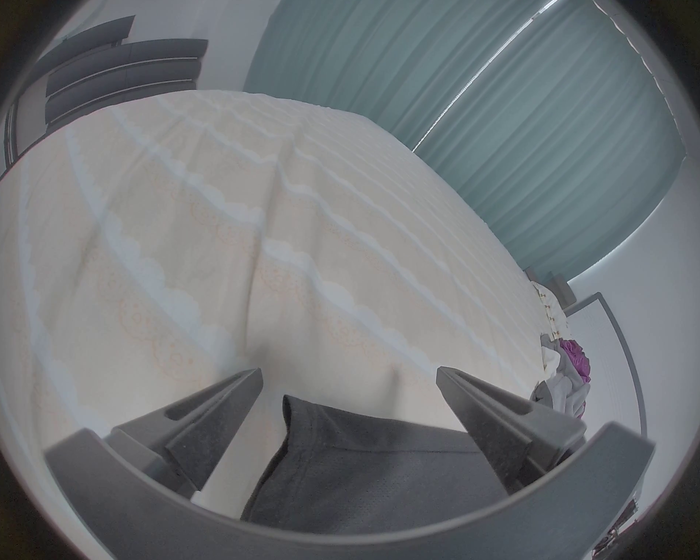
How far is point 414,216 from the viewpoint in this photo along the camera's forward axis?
0.992ft

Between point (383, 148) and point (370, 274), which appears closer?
point (370, 274)

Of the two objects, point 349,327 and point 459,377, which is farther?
point 349,327

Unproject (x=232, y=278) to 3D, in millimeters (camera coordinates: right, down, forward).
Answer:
(-68, -1, 101)

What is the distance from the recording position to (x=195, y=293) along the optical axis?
86mm

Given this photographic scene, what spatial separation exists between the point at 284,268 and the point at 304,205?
0.076 m

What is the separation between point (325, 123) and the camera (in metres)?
0.382

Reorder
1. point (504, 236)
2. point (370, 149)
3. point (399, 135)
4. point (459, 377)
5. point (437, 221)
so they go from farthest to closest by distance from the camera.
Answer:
1. point (504, 236)
2. point (399, 135)
3. point (370, 149)
4. point (437, 221)
5. point (459, 377)

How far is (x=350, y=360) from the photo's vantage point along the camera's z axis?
11.5cm

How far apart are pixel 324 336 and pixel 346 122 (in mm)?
675

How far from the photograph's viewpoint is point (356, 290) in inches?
5.83

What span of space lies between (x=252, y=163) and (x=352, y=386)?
0.721 feet

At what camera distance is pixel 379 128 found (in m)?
0.813

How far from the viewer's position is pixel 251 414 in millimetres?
72

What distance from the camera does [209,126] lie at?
16.6 cm

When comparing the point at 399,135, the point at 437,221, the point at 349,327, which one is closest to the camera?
the point at 349,327

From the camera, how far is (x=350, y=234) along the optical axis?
18.2 cm

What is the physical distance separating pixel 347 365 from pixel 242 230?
0.115 metres

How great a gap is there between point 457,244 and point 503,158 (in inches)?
44.82

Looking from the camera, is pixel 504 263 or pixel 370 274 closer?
pixel 370 274

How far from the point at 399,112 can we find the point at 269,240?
1.386m

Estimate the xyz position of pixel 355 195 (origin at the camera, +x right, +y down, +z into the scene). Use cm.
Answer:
(0.6, -10.7, 23.0)

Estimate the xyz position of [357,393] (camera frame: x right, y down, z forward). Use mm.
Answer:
(4, 69, 106)
